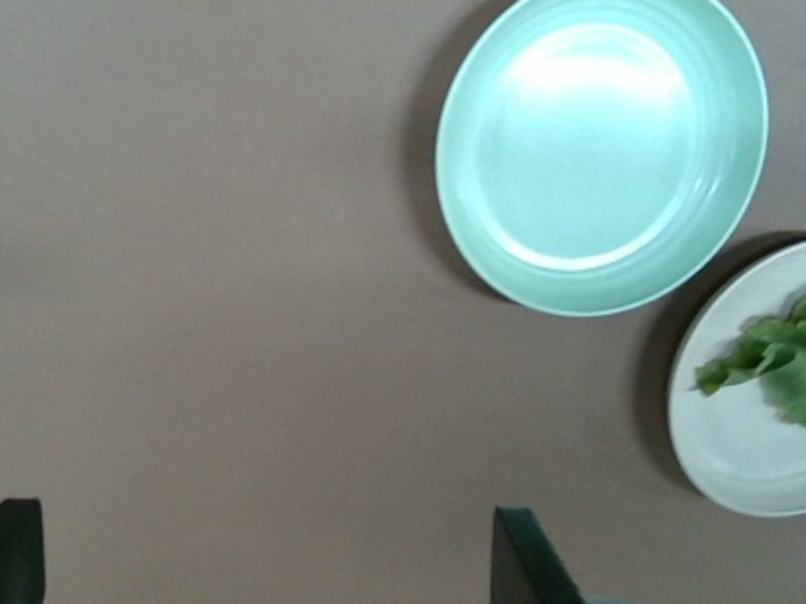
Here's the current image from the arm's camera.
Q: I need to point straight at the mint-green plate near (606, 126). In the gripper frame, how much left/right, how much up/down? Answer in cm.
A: right by 18.1cm, then up by 11.2cm
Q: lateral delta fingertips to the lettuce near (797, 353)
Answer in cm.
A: right by 31.1cm
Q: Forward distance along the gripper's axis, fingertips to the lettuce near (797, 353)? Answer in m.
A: 0.309m
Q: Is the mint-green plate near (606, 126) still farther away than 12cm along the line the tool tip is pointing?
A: yes
